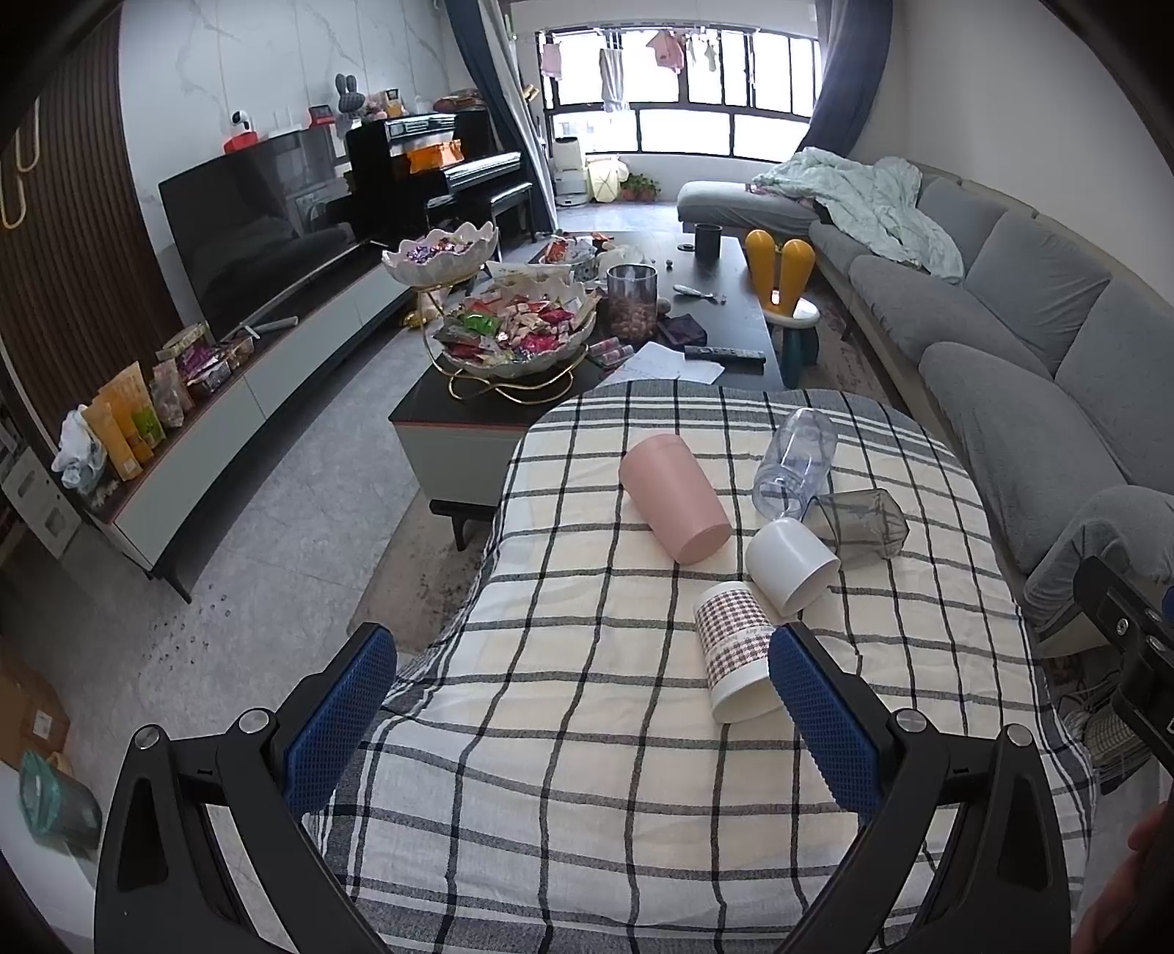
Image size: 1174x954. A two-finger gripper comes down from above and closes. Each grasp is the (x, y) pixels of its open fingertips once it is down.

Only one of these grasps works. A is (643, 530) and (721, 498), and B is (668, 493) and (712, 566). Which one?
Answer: A

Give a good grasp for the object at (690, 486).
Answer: [[636, 521], [718, 488]]

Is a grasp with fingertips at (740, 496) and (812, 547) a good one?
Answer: No

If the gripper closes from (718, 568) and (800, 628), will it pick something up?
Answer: No

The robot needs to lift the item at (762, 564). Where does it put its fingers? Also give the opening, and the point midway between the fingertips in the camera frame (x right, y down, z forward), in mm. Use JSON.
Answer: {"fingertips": [[745, 540], [835, 585]], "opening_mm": 90, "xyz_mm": [178, 55, 354]}

